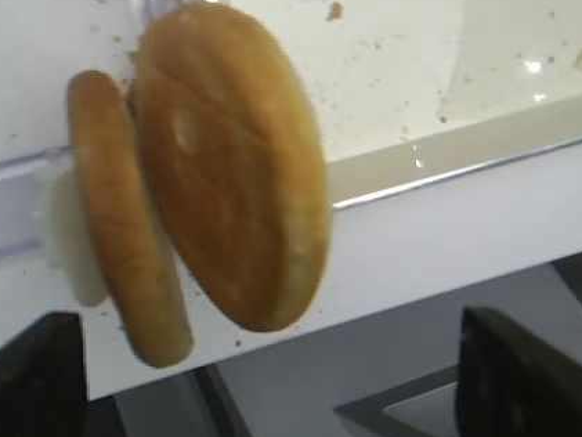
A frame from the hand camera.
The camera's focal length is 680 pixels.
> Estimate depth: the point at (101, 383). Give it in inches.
Looks like 10.3 in.
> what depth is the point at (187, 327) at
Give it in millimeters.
Roughly 176 mm.
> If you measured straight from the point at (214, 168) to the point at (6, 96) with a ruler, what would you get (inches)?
Just about 3.5 in.
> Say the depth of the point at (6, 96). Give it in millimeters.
Roughly 221 mm.
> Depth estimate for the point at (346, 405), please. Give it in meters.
Roughly 0.518 m.
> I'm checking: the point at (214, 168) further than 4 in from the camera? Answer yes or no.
yes
